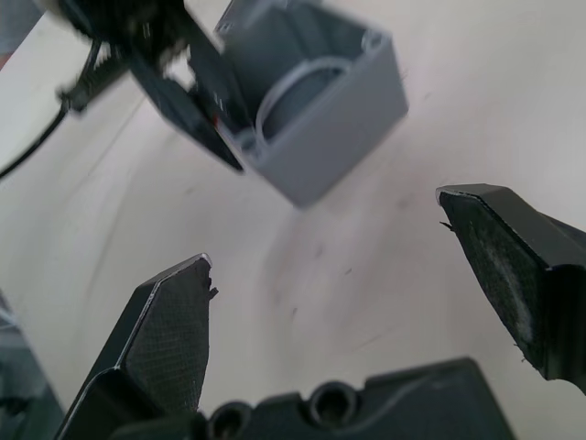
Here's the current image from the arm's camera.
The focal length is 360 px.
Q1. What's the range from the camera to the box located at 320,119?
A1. It's about 13.0 centimeters away.

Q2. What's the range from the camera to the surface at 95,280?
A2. It's about 20.7 centimeters away.

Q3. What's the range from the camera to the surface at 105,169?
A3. It's about 24.8 centimeters away.

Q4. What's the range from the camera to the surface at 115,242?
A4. It's about 21.5 centimeters away.

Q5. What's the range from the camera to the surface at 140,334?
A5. It's about 6.8 centimeters away.

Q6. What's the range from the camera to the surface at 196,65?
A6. It's about 15.4 centimeters away.

